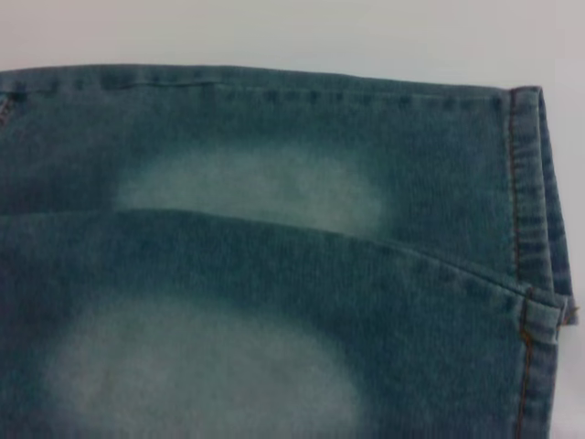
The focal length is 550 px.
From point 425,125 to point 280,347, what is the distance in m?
0.170

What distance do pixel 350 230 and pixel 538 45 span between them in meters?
0.189

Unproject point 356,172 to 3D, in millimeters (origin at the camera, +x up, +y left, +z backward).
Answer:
(31, -37, -347)

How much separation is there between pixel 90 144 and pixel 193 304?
0.548 feet

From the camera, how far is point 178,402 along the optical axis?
0.937 ft

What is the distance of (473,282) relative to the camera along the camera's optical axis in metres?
0.274

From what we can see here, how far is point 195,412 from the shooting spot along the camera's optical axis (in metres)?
0.283

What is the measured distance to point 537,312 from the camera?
10.24 inches

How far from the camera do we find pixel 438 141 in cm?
34.9

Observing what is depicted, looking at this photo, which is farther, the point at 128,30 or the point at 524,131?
the point at 128,30

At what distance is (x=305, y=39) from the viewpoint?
423 millimetres

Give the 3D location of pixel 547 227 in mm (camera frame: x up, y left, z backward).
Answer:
(-3, -136, -305)

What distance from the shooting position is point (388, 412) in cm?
27.0

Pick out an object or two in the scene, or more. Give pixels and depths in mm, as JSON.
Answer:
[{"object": "leg hems", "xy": [531, 228], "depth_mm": 306}]

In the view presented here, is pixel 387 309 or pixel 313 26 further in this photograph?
pixel 313 26

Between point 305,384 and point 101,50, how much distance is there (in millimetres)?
330

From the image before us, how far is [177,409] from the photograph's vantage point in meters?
0.284
